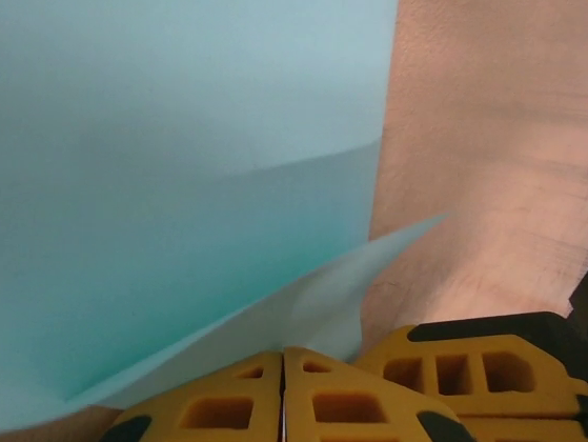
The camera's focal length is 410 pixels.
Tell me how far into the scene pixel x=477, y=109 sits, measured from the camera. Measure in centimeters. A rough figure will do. Pixel x=477, y=109 sits about 14 centimeters away.
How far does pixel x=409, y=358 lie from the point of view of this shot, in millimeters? Approximately 109 millimeters.
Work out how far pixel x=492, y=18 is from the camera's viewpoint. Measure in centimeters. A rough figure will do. About 13 centimeters from the camera.
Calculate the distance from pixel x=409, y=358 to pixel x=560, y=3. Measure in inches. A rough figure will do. About 6 inches, straight-line.
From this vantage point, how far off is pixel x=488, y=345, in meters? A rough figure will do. Pixel x=488, y=345 sits about 0.10 meters away.
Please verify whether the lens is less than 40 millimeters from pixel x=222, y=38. no
